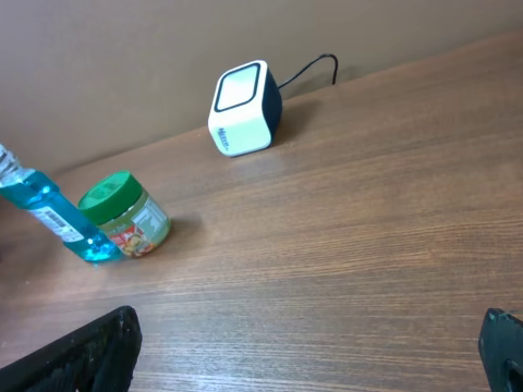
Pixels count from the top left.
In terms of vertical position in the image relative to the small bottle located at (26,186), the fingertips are further down.
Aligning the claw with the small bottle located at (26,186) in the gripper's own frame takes 30.6 centimeters to the left and 7.6 centimeters down.
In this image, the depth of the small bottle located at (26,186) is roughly 37.5 centimeters.
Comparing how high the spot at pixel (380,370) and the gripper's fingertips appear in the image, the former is lower.
